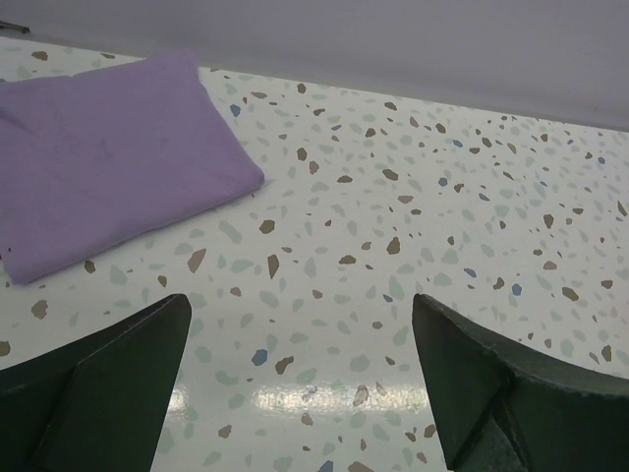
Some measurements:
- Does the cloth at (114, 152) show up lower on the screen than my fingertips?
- No.
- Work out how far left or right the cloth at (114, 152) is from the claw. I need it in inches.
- 7.8 in left.
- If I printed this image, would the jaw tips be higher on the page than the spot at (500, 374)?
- Yes.
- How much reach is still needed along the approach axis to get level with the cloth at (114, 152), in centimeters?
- The cloth at (114, 152): 24.0 cm.
